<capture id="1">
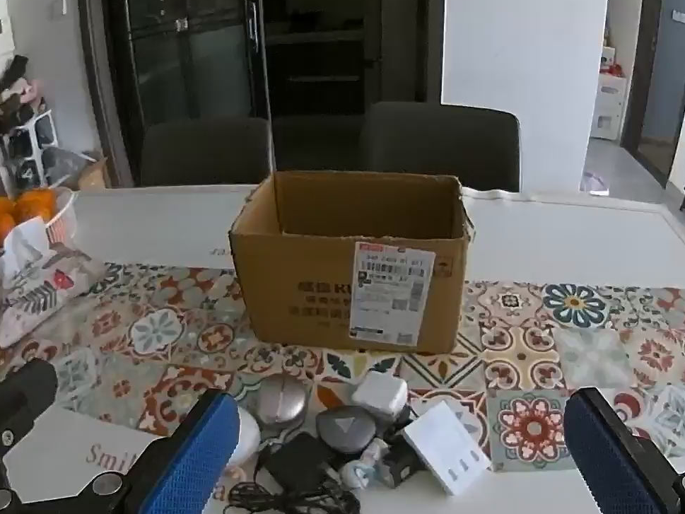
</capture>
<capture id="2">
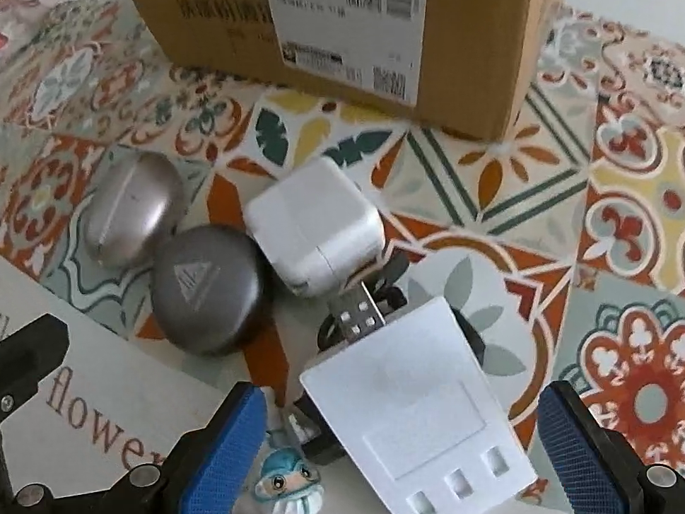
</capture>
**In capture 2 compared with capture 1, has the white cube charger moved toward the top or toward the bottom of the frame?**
Toward the top

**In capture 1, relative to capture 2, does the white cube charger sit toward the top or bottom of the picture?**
Bottom

